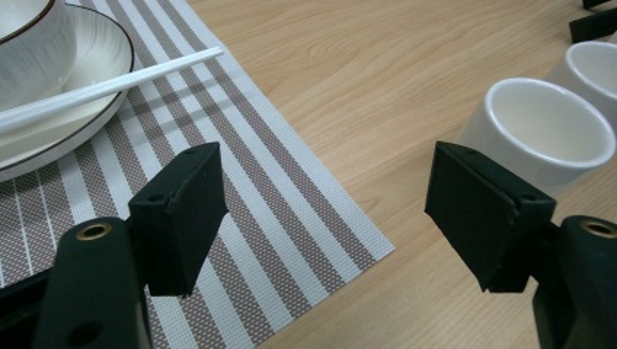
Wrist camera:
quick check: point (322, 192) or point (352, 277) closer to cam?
Point (352, 277) is nearer.
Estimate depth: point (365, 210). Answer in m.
About 0.203 m from the camera.
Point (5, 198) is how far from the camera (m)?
The depth is 0.190 m.
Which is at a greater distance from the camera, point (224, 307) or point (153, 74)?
Looks like point (153, 74).
